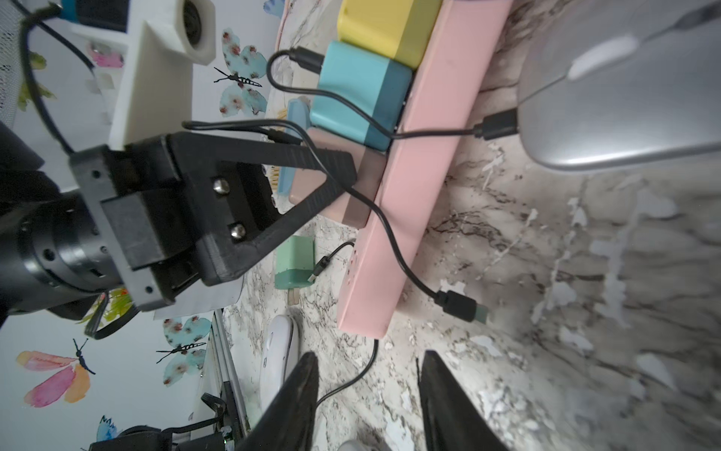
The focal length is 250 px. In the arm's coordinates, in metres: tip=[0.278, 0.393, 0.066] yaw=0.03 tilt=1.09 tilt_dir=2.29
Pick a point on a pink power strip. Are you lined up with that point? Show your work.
Pink power strip: pixel (469, 24)
Spot straight below the gripper: (451, 351)
Gap right in the image ~ 0.046 m
Gap up in the image ~ 0.132 m
Image right, in the arm's axes = (cos(yaw), sin(yaw)) = (cos(0.03), sin(0.03)) = (1.000, 0.030)
Image up, in the arm's axes = (-sin(yaw), cos(yaw)) = (-0.030, 1.000)
Move = gap right * image right + gap up * image up = 0.046 * (1.000, 0.030) + 0.132 * (-0.030, 1.000) = (0.042, 0.133) m
New position = tip + move = (0.278, 0.393) + (0.042, 0.133) = (0.320, 0.526) m
Length of the move = sqrt(0.042**2 + 0.133**2) = 0.139 m
Lined up (within 0.02 m)? 0.139 >= 0.02, so no
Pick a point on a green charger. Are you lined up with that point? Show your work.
Green charger: pixel (294, 252)
Spot straight below the gripper: (451, 351)
Gap right in the image ~ -0.146 m
Gap up in the image ~ 0.065 m
Image right, in the arm's axes = (cos(yaw), sin(yaw)) = (cos(0.03), sin(0.03)) = (1.000, 0.030)
Image up, in the arm's axes = (-sin(yaw), cos(yaw)) = (-0.030, 1.000)
Move = gap right * image right + gap up * image up = -0.146 * (1.000, 0.030) + 0.065 * (-0.030, 1.000) = (-0.148, 0.061) m
New position = tip + move = (0.278, 0.393) + (-0.148, 0.061) = (0.130, 0.454) m
Length of the move = sqrt((-0.148)**2 + 0.061**2) = 0.160 m
Lined up (within 0.02 m)? 0.160 >= 0.02, so no
